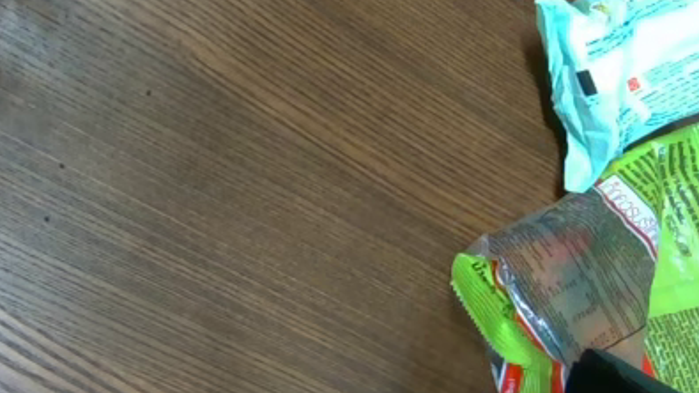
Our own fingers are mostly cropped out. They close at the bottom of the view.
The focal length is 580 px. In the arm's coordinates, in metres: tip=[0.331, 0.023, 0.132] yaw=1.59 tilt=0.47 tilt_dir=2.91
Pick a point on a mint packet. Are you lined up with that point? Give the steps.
Mint packet: pixel (666, 46)
Going straight down, the gripper lands at: (238, 261)
Offset right in the image ≈ 0.171 m
Offset up in the image ≈ 0.090 m
Image right, in the arm's axes = (cos(yaw), sin(yaw)) = (cos(1.59), sin(1.59)) = (-0.019, 1.000)
Image up, in the arm's axes = (-sin(yaw), cos(yaw)) = (-1.000, -0.019)
Move = offset right × image right + offset up × image up = 0.171 × (-0.019, 1.000) + 0.090 × (-1.000, -0.019) = (-0.093, 0.169) m
Target = tip + move = (0.331, 0.023) + (-0.093, 0.169) = (0.238, 0.192) m
Distance to move = √((-0.093)² + 0.169²) = 0.193 m
Lined up (within 0.02 m)? 0.193 ≥ 0.02, so no
